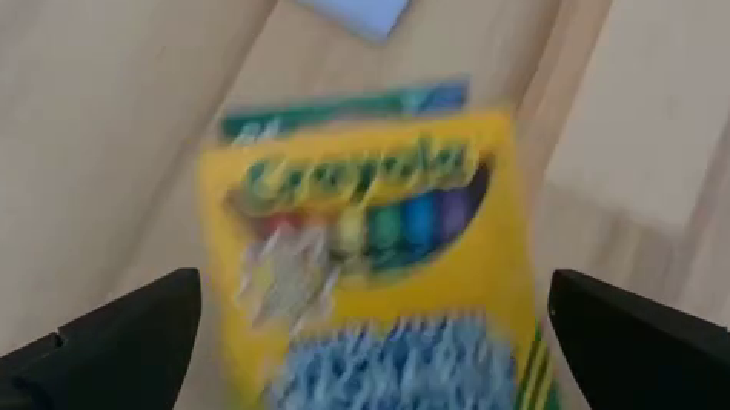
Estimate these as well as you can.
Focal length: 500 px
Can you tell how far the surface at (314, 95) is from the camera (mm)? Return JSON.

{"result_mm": 151}

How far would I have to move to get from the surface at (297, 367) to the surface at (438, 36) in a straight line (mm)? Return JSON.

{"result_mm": 108}

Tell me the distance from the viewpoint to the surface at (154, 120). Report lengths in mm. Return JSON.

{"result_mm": 147}

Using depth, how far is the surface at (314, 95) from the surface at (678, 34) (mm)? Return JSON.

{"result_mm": 116}

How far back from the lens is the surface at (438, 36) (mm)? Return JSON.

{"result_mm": 157}

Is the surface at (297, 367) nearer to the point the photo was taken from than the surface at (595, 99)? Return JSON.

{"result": true}

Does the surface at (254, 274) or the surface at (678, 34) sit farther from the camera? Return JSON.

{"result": "surface at (678, 34)"}

